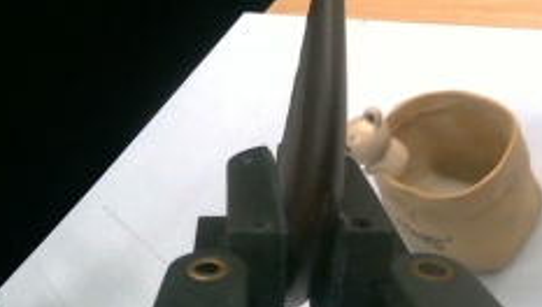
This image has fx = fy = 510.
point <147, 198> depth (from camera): 50.6 centimeters
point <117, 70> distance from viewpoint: 122.7 centimeters
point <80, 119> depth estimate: 119.5 centimeters
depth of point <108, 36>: 119.0 centimeters
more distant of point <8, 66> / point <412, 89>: point <8, 66>
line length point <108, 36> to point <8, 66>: 23.8 centimeters
